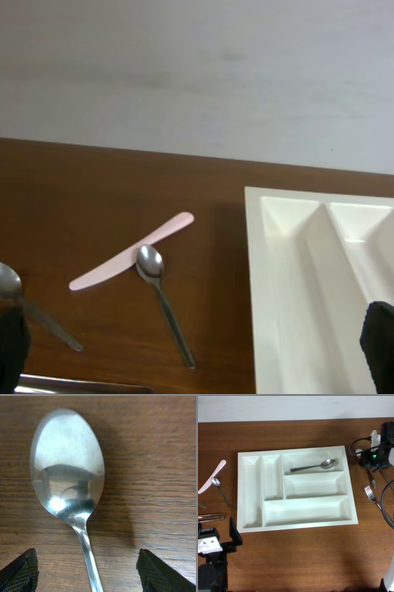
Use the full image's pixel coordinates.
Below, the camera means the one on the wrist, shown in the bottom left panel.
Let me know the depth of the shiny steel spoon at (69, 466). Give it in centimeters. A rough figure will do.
~9 cm
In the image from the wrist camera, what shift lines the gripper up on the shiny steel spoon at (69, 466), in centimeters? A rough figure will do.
left by 1 cm / up by 5 cm
